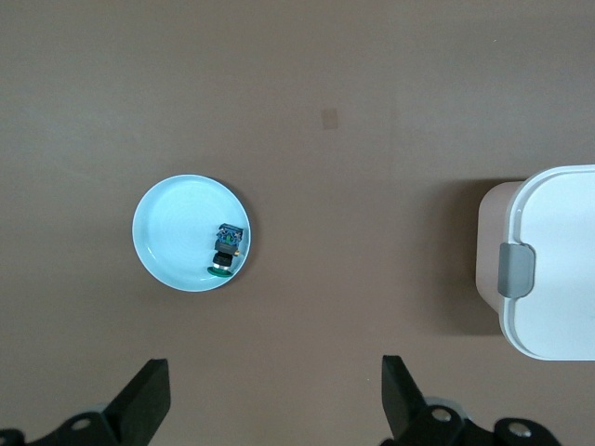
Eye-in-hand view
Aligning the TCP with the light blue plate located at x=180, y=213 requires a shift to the left.
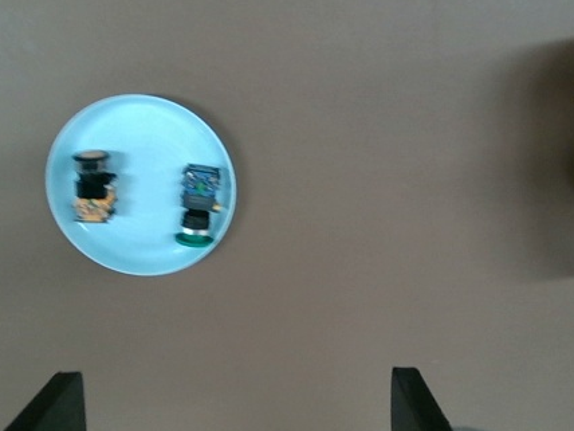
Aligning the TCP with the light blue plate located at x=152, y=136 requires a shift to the left.
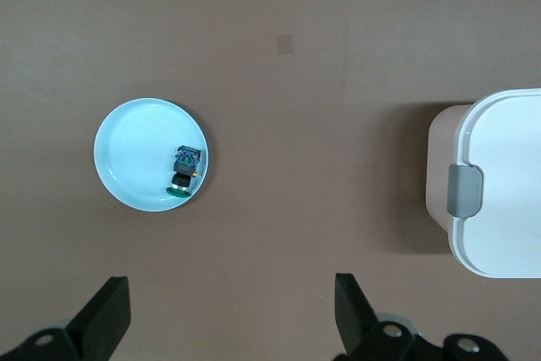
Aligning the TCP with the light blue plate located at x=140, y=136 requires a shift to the left.
